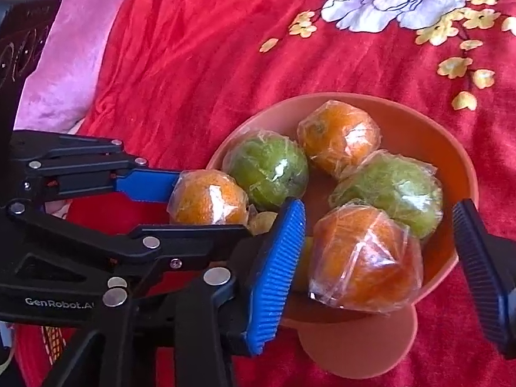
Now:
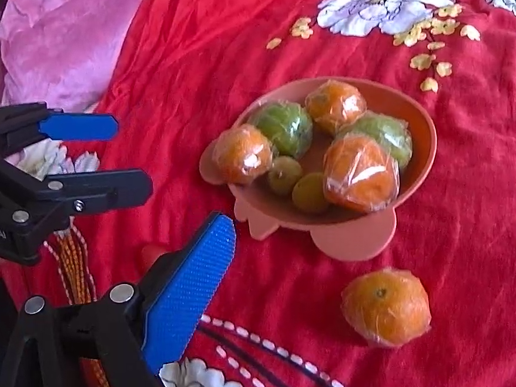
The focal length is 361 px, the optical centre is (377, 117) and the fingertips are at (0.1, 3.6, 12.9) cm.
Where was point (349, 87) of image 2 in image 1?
[356, 112]
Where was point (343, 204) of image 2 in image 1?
[338, 310]
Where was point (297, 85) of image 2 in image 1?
[292, 105]
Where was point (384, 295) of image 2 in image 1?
out of view
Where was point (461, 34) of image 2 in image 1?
[502, 28]
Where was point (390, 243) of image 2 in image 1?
[408, 353]
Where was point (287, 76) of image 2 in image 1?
[282, 89]
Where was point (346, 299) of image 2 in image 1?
out of view
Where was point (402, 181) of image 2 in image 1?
[426, 263]
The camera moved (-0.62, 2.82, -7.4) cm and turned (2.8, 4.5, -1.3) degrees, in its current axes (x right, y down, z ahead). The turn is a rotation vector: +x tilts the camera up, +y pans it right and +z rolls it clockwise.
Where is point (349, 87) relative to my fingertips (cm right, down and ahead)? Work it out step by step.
In image 1: (356, 112)
Lens distortion: small
Without the rotation = (356, 112) rotated by (-2.8, -4.5, 1.3) degrees = (327, 129)
Parallax in y = 129 − 87 = 42 px
Pixels from centre = 129 − 117 = 12 px
Depth = (focal length × move down − pixels from centre × move ahead) / parallax = (361 × 2.82 − 12 × (-7.4)) / 42 = (1018.02 − (-88.8)) / 42 = 1106.82 / 42 = 26.4 cm
Right of the camera = (x − centre x) × depth / focal length = (349 − 377) × 26.4 / 361 = -2.0 cm
Down from the camera = (y − centre y) × depth / focal length = (87 − 117) × 26.4 / 361 = -2.2 cm
From the fingertips = (right, down, depth) − fingertips = (-2.0, -2.2, 26.4) − (0.1, 3.6, 12.9) = (-2.1, -5.8, 13.5) cm
If I closed now, would that point be between the fingertips? no
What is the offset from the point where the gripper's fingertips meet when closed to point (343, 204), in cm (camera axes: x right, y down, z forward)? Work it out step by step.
In image 1: (338, 310)
Lens distortion: too large to triangulate
Depth by eye ≈ 18.5 cm
Right of the camera ≈ -1.8 cm
Down from the camera ≈ 4.6 cm
From the fingertips = (right, down, depth) − fingertips = (-1.8, 4.6, 18.5) − (0.1, 3.6, 12.9) = (-1.9, 1.0, 5.6) cm
If I closed now, would that point be between the fingertips? no
